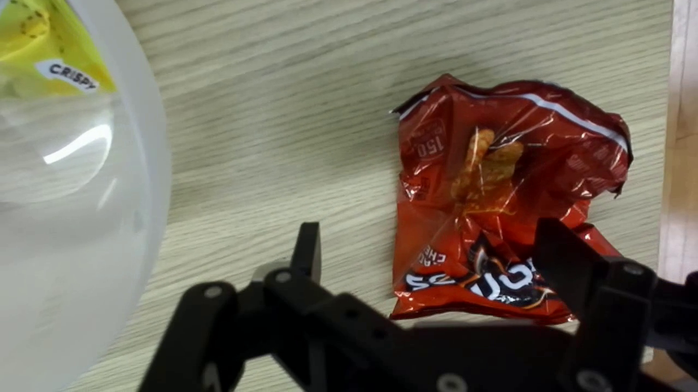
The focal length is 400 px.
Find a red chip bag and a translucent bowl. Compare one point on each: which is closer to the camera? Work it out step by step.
Red chip bag: pixel (486, 185), depth ≈ 18.1 cm
Translucent bowl: pixel (54, 271), depth ≈ 21.3 cm
Depths: 18.1 < 21.3
Closer: red chip bag
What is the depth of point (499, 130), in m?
0.17
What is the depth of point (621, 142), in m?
0.17
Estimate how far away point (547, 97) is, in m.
0.17
